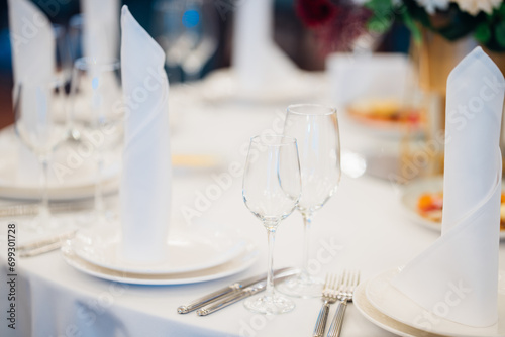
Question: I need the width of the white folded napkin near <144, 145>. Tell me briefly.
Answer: 0.06 m

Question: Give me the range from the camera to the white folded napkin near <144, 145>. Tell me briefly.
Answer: Roughly 1.26 m.

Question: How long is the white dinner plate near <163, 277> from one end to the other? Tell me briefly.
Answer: It measures roughly 0.24 m.

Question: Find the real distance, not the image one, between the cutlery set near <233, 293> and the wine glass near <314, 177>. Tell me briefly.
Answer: I'd say 0.17 m.

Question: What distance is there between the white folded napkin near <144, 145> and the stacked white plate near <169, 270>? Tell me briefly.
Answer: Just about 0.16 m.

